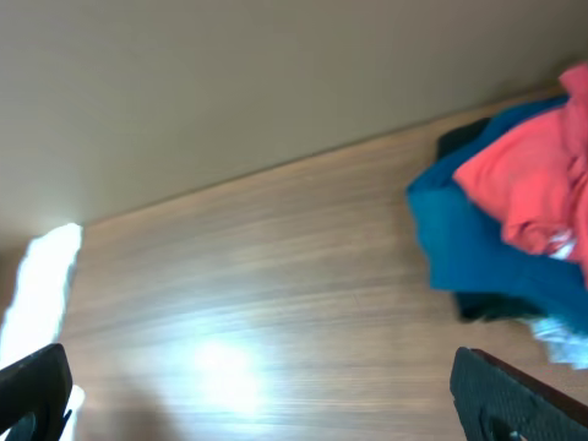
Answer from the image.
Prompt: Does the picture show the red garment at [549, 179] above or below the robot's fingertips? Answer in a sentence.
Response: In the picture, the red garment at [549, 179] is above the robot's fingertips.

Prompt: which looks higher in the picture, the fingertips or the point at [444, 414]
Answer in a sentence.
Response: In the picture, the fingertips appear higher than the point at [444, 414].

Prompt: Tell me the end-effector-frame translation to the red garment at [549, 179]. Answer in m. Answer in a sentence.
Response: Measured from the fingertips in the tool frame, the red garment at [549, 179] lies 0.250m right, 0.043m down and 0.267m forward.

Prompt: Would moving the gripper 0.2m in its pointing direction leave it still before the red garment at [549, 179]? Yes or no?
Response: Yes

